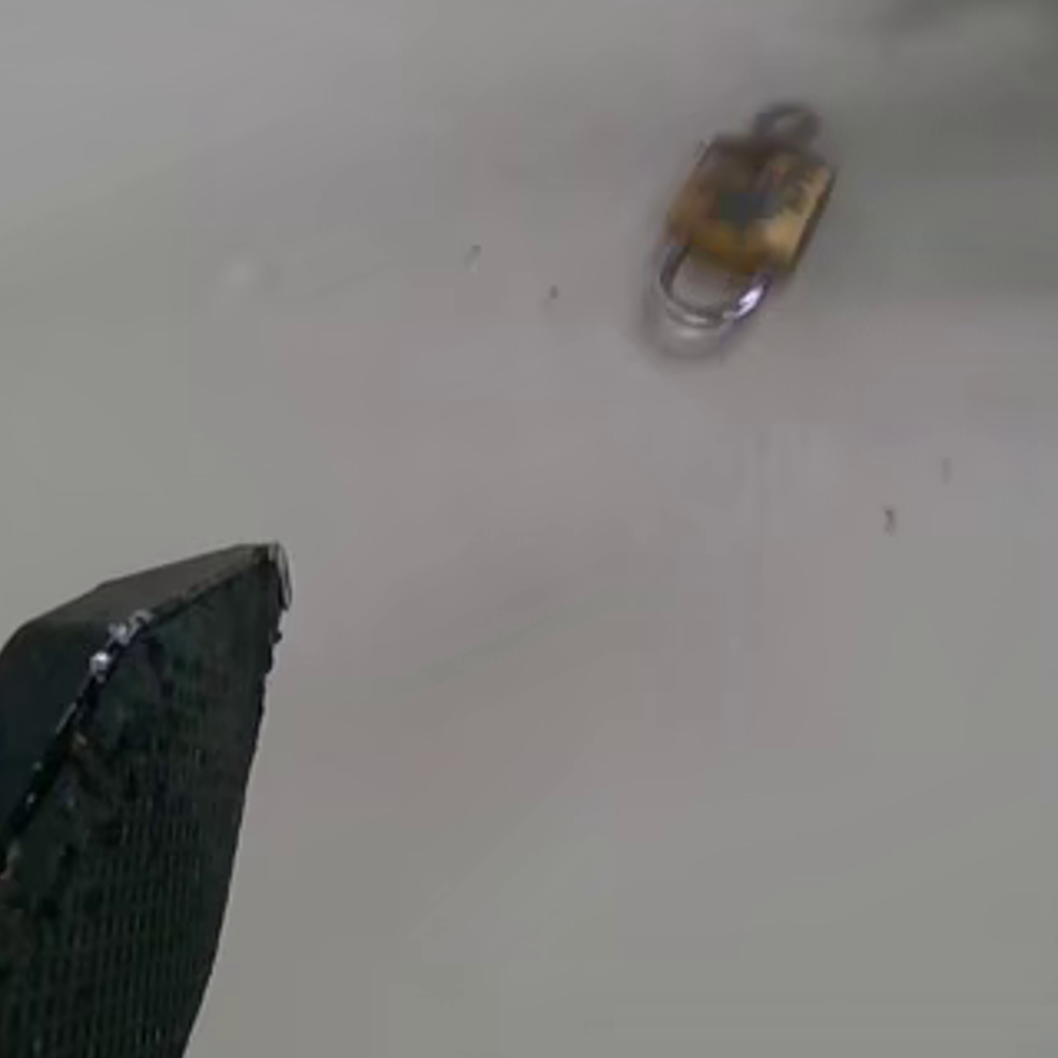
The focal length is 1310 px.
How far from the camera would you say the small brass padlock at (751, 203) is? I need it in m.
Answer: 0.213 m
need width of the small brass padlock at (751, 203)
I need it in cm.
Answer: 2.3 cm
